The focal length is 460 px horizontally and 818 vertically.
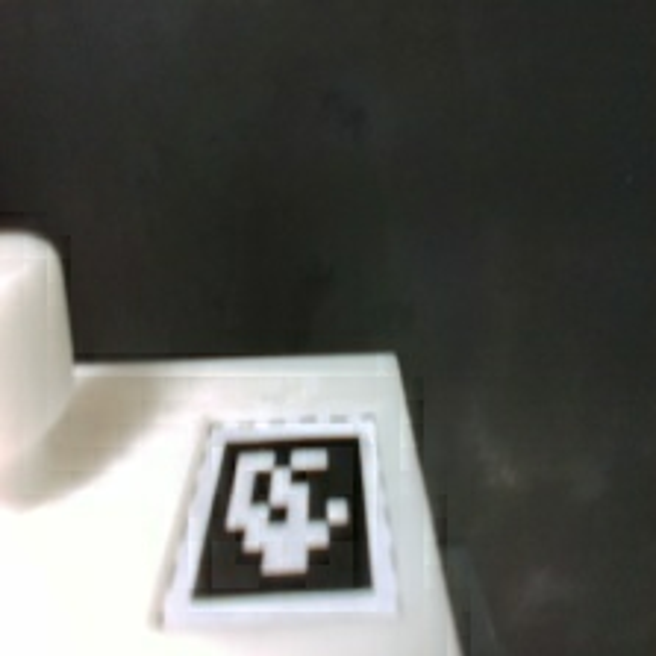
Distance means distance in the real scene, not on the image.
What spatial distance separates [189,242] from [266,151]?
30mm

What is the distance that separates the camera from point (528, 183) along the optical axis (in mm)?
139

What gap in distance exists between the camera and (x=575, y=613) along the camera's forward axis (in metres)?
0.17

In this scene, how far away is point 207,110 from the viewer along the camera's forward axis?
0.457 ft

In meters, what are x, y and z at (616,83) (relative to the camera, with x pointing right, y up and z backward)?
(0.083, 0.040, -0.133)

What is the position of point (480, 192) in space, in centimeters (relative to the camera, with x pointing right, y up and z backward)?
(4.6, 2.3, -14.0)

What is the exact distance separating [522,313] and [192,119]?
107 millimetres

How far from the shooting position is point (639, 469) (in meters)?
0.15

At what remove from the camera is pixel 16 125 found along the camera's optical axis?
143 mm

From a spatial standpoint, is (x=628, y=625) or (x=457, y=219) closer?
(x=457, y=219)

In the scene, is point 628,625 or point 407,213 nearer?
point 407,213

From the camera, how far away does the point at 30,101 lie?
141 millimetres

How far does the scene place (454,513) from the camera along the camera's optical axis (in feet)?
0.53

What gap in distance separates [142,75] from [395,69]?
0.07 m

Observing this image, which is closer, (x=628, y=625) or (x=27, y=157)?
(x=27, y=157)

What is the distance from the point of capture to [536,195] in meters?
0.14

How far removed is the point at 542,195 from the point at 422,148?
0.04 meters

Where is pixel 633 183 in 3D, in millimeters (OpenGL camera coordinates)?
(91, 24, -138)

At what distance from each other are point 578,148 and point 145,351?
13.9 centimetres

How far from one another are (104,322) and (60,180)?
2.8 centimetres

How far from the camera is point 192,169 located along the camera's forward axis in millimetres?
143
